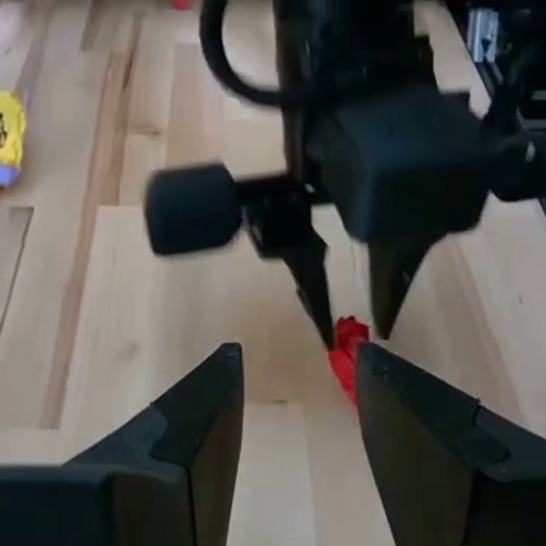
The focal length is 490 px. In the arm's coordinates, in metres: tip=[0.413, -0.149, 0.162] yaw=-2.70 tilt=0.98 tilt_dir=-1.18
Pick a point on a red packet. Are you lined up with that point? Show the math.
Red packet: at (351, 328)
Where the gripper would land if lowered vertically: (255, 510)
Gap right in the image ≈ 0.051 m
Gap up in the image ≈ 0.087 m
Image right, in the arm's axes = (cos(yaw), sin(yaw)) = (cos(-2.70), sin(-2.70)) = (-0.904, -0.427)
Image up, in the arm's axes = (-sin(yaw), cos(yaw)) = (0.427, -0.904)
Move = gap right · image right + gap up · image up = 0.051 · (-0.904, -0.427) + 0.087 · (0.427, -0.904) = (-0.009, -0.100) m
Target = tip + move = (0.413, -0.149) + (-0.009, -0.100) = (0.404, -0.249) m
Distance to move = √((-0.009)² + (-0.100)²) = 0.100 m
Lined up (within 0.02 m)? 0.100 ≥ 0.02, so no
